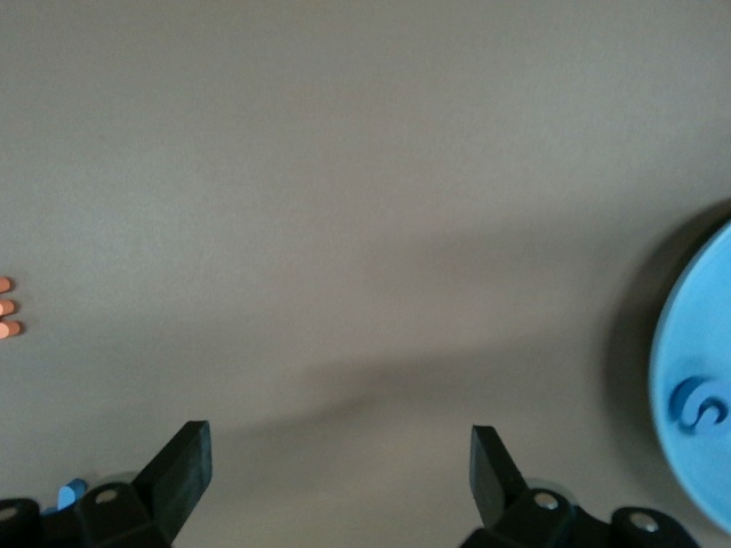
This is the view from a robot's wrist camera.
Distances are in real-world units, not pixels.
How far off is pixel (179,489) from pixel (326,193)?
14.8cm.

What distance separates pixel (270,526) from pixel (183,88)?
23.8cm.

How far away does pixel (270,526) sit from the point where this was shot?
24.5cm.

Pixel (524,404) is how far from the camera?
23.9cm.

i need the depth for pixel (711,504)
22.1cm.

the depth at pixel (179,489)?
12.7cm.

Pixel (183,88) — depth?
22.1cm.

